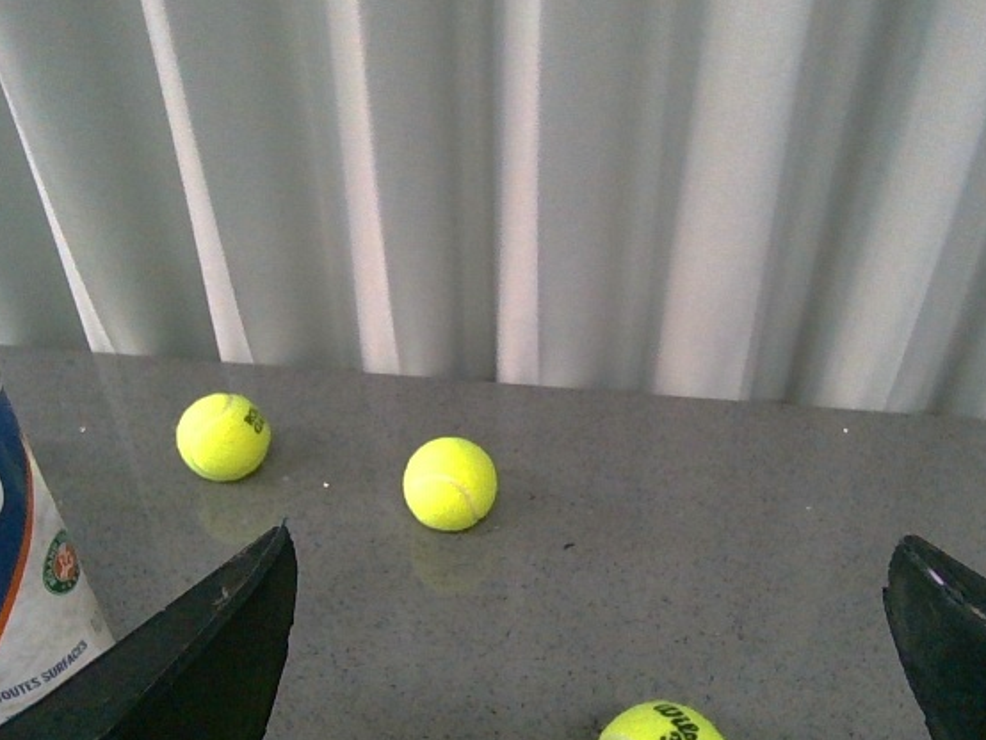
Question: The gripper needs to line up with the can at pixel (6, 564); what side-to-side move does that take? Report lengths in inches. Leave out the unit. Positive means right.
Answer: -8.0

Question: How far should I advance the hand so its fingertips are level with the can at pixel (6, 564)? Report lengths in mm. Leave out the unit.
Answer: 120

